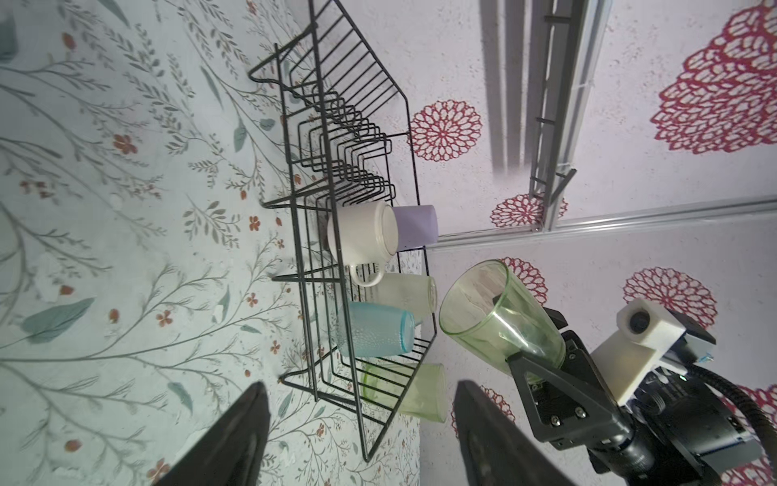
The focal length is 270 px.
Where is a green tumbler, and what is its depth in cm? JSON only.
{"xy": [499, 320], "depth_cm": 22.5}
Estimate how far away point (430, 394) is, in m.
0.424
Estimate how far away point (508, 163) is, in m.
0.695
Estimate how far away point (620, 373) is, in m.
0.245
